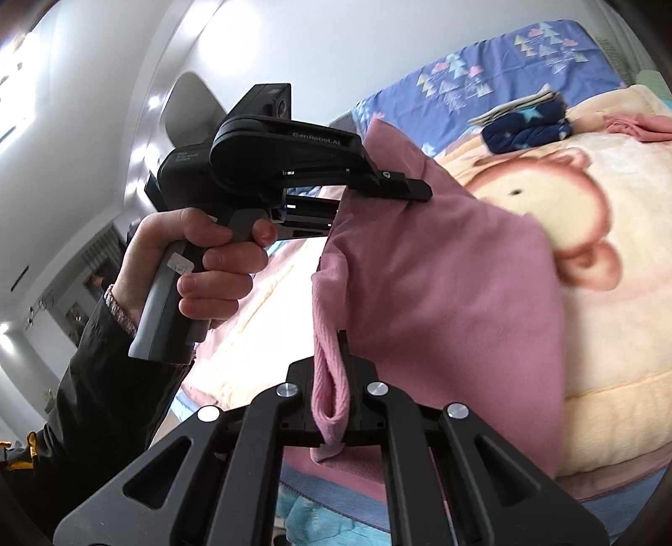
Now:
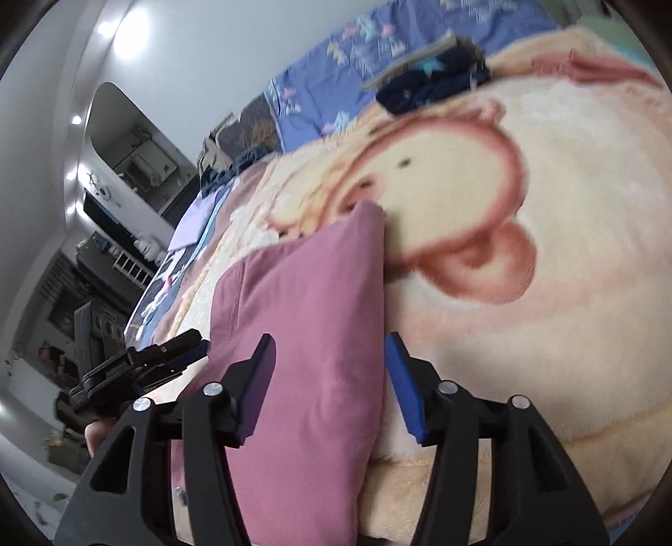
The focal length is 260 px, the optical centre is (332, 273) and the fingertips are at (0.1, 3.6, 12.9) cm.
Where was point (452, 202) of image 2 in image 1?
[562, 224]
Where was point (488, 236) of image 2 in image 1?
[590, 249]
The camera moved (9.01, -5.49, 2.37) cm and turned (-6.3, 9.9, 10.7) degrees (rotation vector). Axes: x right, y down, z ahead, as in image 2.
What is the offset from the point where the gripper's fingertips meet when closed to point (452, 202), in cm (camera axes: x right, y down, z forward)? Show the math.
In image 1: (562, 224)
Lens distortion: too large to triangulate
Depth ≈ 19.2 cm
Right of the camera ≈ 9.9 cm
Down from the camera ≈ -5.8 cm
Offset = (right, down, depth) - fingertips = (9.9, -5.8, 19.2) - (0.1, 3.6, 12.9) = (9.8, -9.4, 6.3) cm
Between the fingers? no
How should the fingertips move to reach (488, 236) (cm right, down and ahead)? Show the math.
In image 1: (590, 249)
Lens distortion: too large to triangulate
Depth ≈ 15.2 cm
Right of the camera ≈ 10.6 cm
Down from the camera ≈ -2.5 cm
Offset = (right, down, depth) - fingertips = (10.6, -2.5, 15.2) - (0.1, 3.6, 12.9) = (10.5, -6.1, 2.3) cm
Between the fingers? no
